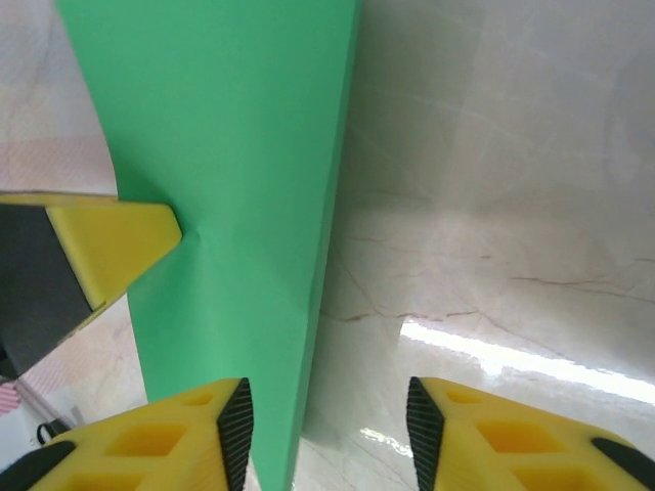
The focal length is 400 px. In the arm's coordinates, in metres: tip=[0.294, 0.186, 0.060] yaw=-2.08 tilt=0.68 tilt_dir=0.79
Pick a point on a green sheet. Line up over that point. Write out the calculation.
Green sheet: pixel (219, 97)
Spot straight below the gripper: (425, 317)
Offset right in the picture ~ -0.065 m
Offset up in the picture ~ 0.070 m
Picture right, in the arm's axes = (cos(yaw), sin(yaw)) = (cos(-2.08), sin(-2.08)) = (-0.487, -0.873)
Picture up, in the arm's axes = (-sin(yaw), cos(yaw)) = (0.873, -0.487)
Move = offset right * picture right + offset up * picture up = -0.065 * (-0.487, -0.873) + 0.070 * (0.873, -0.487) = (0.093, 0.023) m
Target = tip + move = (0.294, 0.186) + (0.093, 0.023) = (0.387, 0.209) m
Length of the move = sqrt(0.093**2 + 0.023**2) = 0.096 m
Lined up already (within 0.02 m)? 0.096 >= 0.02, so no
